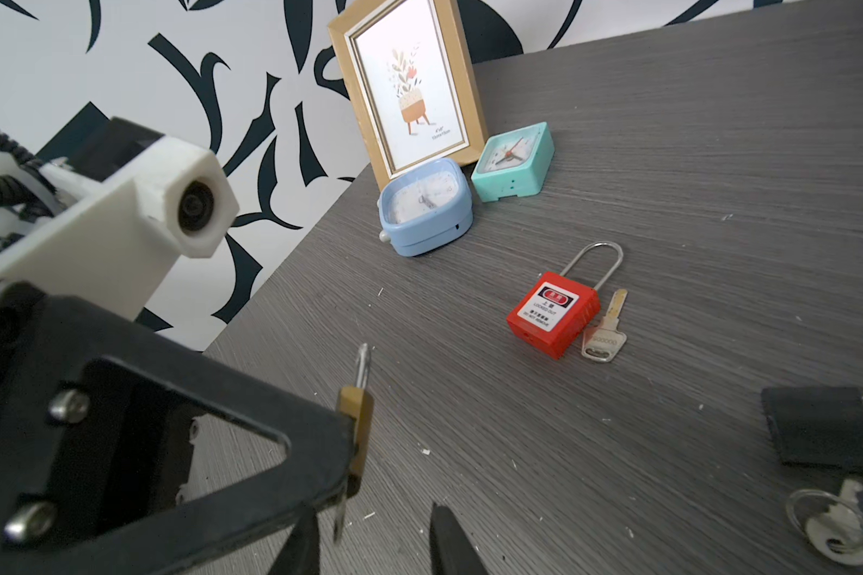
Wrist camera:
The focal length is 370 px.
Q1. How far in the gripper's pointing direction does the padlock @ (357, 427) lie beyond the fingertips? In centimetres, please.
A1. In the pointing direction, the distance still to close between the jaws and the padlock @ (357, 427) is 1.0 centimeters.

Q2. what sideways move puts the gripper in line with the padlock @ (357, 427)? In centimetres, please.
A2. The left/right gap between the gripper fingers and the padlock @ (357, 427) measures 0.4 centimeters left.

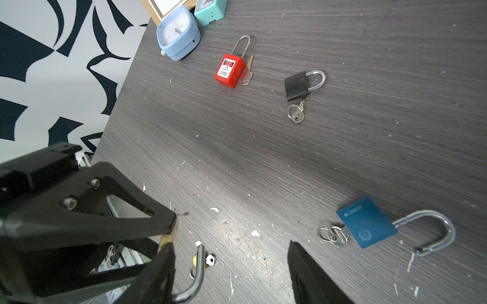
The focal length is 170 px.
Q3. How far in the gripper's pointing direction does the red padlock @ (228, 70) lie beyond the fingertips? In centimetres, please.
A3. In the pointing direction, the distance still to close between the jaws and the red padlock @ (228, 70) is 26.1 centimeters.

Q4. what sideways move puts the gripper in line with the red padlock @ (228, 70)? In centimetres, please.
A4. The left/right gap between the gripper fingers and the red padlock @ (228, 70) measures 0.4 centimeters left.

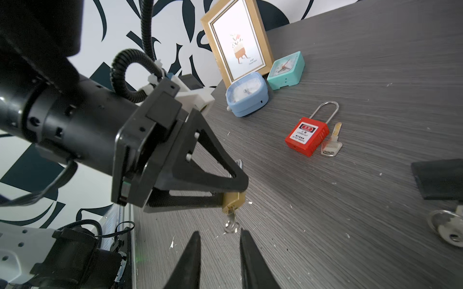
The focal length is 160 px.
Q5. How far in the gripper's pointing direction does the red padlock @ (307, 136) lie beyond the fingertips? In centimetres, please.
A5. In the pointing direction, the distance still to close between the jaws and the red padlock @ (307, 136) is 14.5 centimeters.

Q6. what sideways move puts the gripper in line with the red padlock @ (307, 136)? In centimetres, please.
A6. The left/right gap between the gripper fingers and the red padlock @ (307, 136) measures 12.2 centimeters right.

